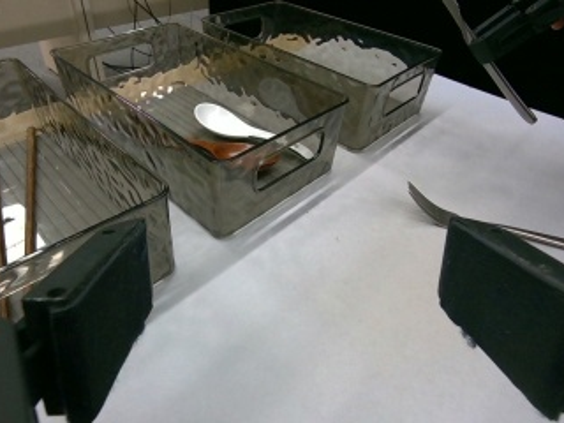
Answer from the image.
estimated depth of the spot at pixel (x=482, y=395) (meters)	0.232
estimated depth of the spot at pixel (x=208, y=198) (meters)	0.282
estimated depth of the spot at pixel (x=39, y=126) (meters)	0.382
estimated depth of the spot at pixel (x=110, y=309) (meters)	0.071
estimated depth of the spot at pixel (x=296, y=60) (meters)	0.407
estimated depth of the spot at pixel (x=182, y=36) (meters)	0.458
